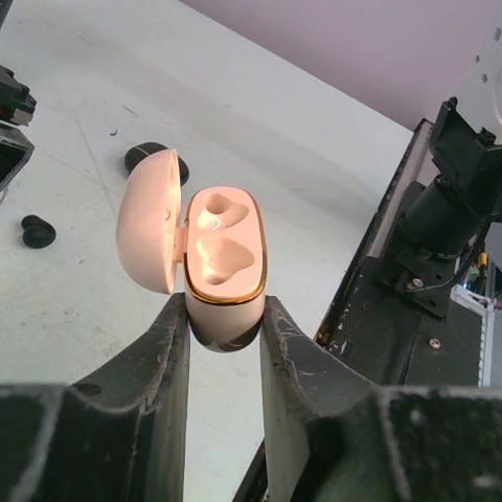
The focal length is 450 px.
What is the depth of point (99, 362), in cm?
27.1
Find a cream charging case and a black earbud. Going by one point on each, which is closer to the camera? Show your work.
Cream charging case: at (217, 245), depth ≈ 12.6 cm
Black earbud: at (39, 235), depth ≈ 30.7 cm
Compare the depths: 12.6 < 30.7
Closer: cream charging case
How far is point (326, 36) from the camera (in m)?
0.681
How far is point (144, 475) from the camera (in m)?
0.061
